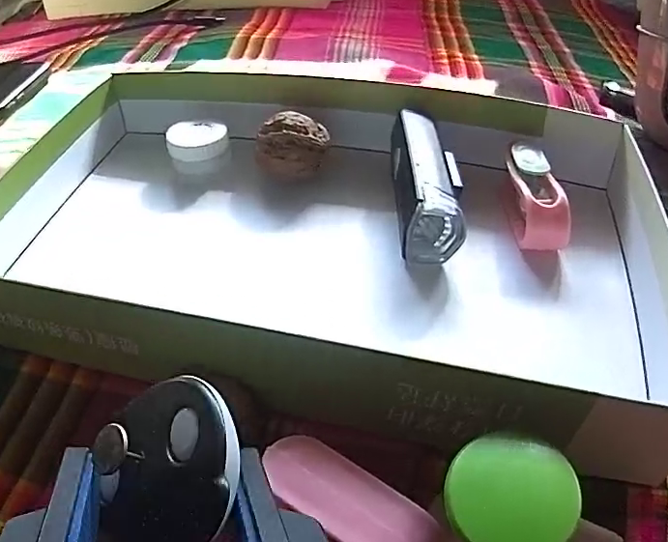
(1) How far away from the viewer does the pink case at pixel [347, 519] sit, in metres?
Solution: 0.125 m
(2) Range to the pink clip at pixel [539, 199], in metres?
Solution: 0.220 m
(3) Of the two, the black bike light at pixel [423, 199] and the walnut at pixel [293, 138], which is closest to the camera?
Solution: the black bike light
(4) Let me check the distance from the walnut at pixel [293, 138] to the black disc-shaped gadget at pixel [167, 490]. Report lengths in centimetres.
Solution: 16.5 cm
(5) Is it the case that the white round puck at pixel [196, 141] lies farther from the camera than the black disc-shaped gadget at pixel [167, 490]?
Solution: yep
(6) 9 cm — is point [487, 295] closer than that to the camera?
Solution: nope
